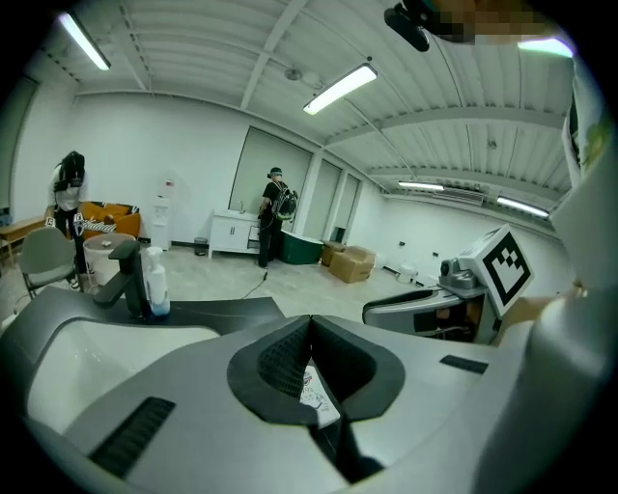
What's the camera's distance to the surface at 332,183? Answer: 380.8 cm
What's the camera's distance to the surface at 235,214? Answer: 226.4 cm
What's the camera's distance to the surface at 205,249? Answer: 224.6 cm
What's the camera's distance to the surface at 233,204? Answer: 264.5 cm
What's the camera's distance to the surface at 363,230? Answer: 477.3 cm
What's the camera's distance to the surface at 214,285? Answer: 159.3 cm
